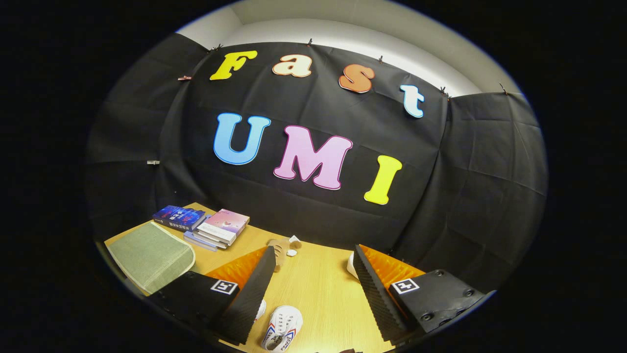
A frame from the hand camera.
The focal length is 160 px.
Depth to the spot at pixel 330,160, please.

802 mm

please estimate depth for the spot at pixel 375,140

779 mm

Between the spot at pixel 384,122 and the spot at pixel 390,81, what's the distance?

334 mm

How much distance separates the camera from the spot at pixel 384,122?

758 mm

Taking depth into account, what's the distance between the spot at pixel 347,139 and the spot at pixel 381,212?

501 mm

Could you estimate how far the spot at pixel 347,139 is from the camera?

781 mm

